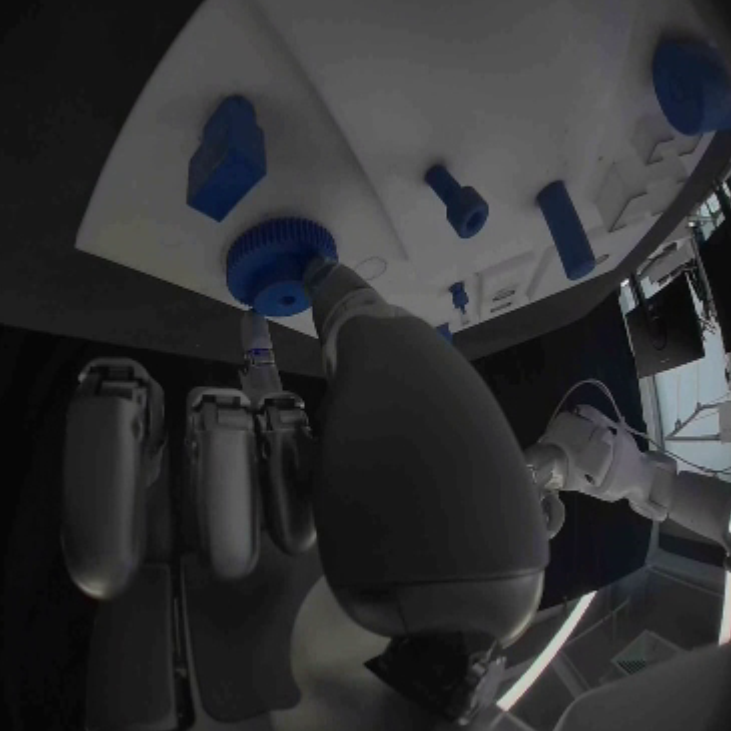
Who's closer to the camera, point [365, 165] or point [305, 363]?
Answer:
Should be point [365, 165].
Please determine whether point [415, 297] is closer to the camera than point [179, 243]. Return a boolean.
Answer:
False
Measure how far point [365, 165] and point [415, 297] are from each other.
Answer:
0.157 m or so.
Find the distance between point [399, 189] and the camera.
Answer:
Its depth is about 0.097 m.
